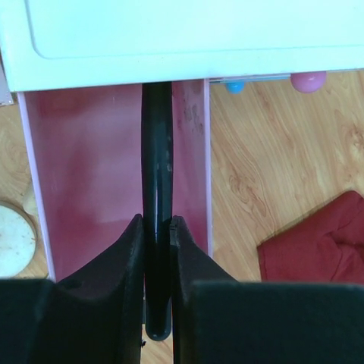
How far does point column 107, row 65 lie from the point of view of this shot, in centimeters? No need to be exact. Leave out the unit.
11
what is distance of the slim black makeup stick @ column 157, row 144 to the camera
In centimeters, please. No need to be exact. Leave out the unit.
14
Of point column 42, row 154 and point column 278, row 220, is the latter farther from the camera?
Yes.
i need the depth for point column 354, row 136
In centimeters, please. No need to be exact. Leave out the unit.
47
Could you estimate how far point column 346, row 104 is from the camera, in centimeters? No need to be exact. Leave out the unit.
45
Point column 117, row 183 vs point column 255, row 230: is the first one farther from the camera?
No.
